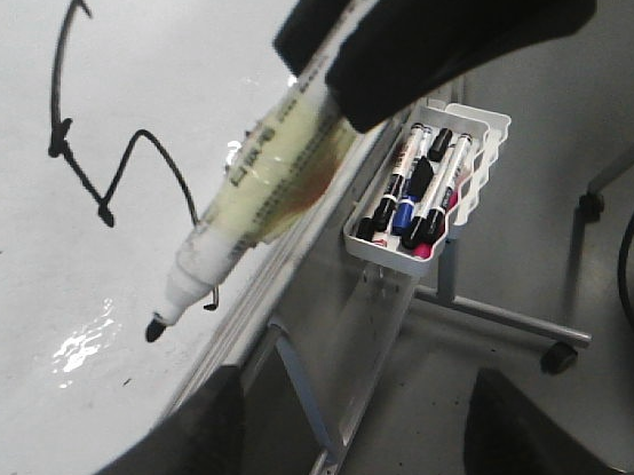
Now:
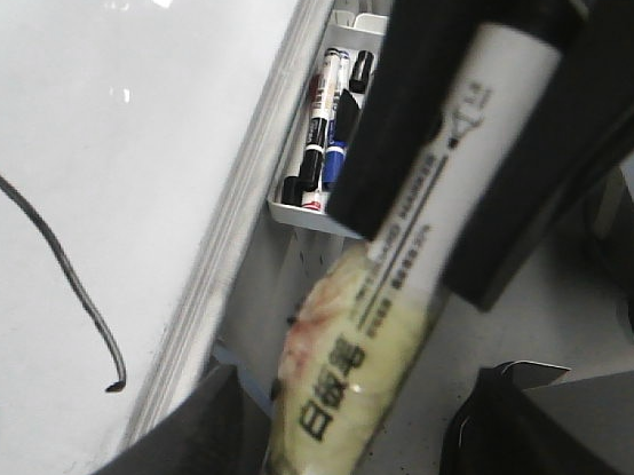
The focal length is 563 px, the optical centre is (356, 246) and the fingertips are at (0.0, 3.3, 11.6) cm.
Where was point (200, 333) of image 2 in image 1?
[273, 288]
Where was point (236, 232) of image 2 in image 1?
[311, 225]
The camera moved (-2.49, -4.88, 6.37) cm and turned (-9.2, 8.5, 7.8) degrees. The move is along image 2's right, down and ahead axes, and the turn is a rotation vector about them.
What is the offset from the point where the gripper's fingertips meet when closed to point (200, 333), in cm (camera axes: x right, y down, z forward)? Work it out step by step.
Same point in image 1: (273, 288)
Lens distortion: small
Corrected for the turn = (273, 288) rotated by (9.2, -8.5, -7.8) degrees = (186, 214)
Shift in y = 214 - 333 = -119 px
Pixels from centre = 214 - 246 = -32 px
Depth = (focal length * move down - pixels from centre * move ahead) / shift = (563 * (-4.88) - (-32) * 6.37) / (-119) = (-2747.44 - (-203.84)) / (-119) = -2543.6 / (-119) = 21.4 cm
Right of the camera = (x - centre x) * depth / focal length = (200 - 356) * 21.4 / 563 = -5.9 cm
Down from the camera = (y - centre y) * depth / focal length = (333 - 246) * 21.4 / 563 = 3.3 cm
Offset = (right, down, depth) - fingertips = (-5.9, 3.3, 21.4) - (0.0, 3.3, 11.6) = (-5.9, 0.0, 9.8) cm
Between the fingers? no
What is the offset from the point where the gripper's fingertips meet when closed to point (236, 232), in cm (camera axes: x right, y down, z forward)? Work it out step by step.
Same point in image 1: (311, 225)
Lens distortion: small
Corrected for the turn = (311, 225) rotated by (9.2, -8.5, -7.8) degrees = (215, 144)
Shift in y = 144 - 232 = -88 px
Pixels from centre = 144 - 246 = -102 px
Depth = (focal length * move down - pixels from centre * move ahead) / shift = (563 * (-4.88) - (-102) * 6.37) / (-88) = (-2747.44 - (-649.74)) / (-88) = -2097.7 / (-88) = 23.8 cm
Right of the camera = (x - centre x) * depth / focal length = (236 - 356) * 23.8 / 563 = -5.1 cm
Down from the camera = (y - centre y) * depth / focal length = (232 - 246) * 23.8 / 563 = -0.6 cm
Offset = (right, down, depth) - fingertips = (-5.1, -0.6, 23.8) - (0.0, 3.3, 11.6) = (-5.1, -3.9, 12.2) cm
Between the fingers? no
